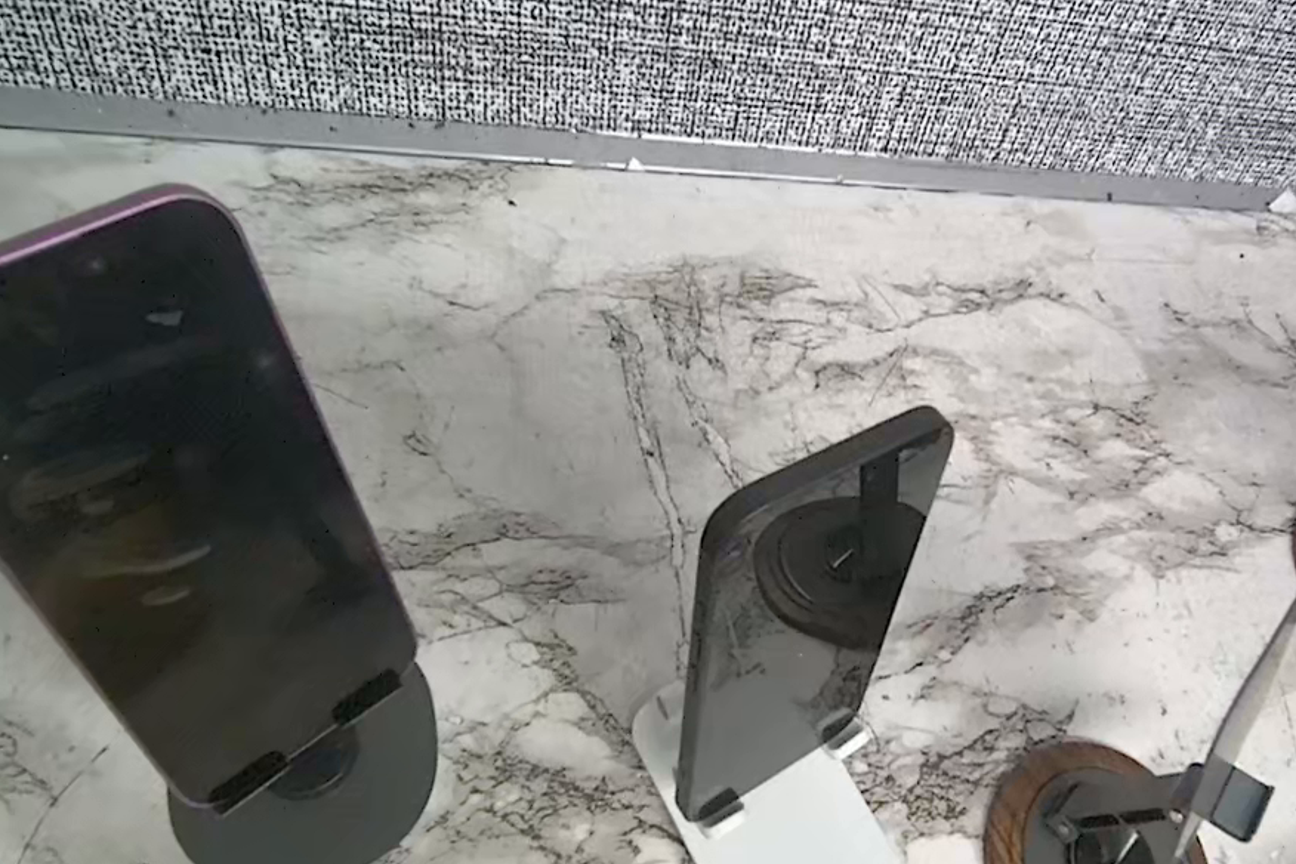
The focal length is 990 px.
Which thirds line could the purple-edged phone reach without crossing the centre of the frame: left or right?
left
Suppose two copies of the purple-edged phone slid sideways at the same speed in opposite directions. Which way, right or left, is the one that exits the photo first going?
left
